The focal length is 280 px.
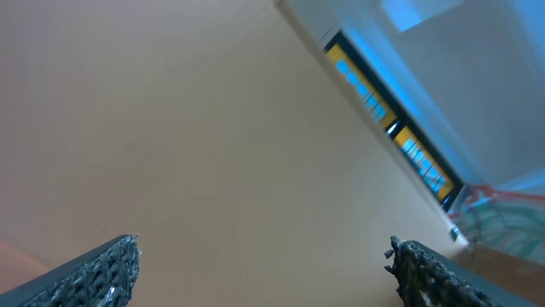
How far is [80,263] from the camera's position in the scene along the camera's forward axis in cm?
7.0

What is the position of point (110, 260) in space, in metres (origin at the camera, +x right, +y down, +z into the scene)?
(-0.047, 0.031, 0.080)

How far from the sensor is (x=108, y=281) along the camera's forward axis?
80 mm

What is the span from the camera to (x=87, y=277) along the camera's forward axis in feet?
0.231

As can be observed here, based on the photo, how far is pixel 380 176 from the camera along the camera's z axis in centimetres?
72.1

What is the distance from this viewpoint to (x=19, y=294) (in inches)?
2.29

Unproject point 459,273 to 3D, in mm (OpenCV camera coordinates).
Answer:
(48, 31, 70)

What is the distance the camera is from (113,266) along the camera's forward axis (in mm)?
81

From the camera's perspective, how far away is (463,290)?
65mm

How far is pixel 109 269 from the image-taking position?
0.079 metres

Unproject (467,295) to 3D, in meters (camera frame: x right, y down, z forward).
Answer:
(0.046, 0.033, 0.064)

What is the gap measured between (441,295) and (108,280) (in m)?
0.094

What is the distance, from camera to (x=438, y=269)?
2.95 inches
